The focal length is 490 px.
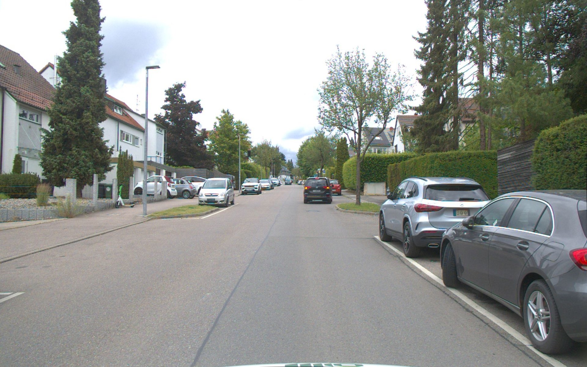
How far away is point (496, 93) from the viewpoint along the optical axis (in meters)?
20.5

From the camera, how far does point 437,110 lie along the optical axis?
91.6 ft

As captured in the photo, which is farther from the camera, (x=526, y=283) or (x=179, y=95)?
(x=179, y=95)

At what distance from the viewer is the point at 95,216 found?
19874 mm

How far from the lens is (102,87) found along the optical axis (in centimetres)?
2602

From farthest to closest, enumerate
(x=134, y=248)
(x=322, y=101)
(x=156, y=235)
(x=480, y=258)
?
1. (x=322, y=101)
2. (x=156, y=235)
3. (x=134, y=248)
4. (x=480, y=258)

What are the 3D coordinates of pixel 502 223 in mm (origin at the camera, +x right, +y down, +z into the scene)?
(2441, 487, 5900)

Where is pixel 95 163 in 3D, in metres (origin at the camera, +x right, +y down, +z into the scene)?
(-10.29, -0.84, 25.00)

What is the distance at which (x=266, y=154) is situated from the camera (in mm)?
77839

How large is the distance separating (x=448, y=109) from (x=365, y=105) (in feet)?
18.7

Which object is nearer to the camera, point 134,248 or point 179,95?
point 134,248

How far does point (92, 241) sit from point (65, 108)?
45.6ft

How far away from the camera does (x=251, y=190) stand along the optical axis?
162ft

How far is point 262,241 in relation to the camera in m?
12.2

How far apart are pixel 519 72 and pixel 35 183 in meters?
23.3

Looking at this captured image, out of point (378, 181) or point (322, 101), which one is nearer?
point (322, 101)

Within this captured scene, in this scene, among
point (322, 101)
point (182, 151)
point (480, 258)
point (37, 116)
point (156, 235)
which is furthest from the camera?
point (182, 151)

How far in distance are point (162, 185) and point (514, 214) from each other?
31348 millimetres

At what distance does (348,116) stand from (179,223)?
32.4ft

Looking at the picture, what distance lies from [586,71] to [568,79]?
47.9 inches

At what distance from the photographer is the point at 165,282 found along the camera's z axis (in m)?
7.60

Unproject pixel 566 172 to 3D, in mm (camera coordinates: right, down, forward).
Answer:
(5583, -154, 10263)

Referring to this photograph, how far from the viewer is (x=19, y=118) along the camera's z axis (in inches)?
1081
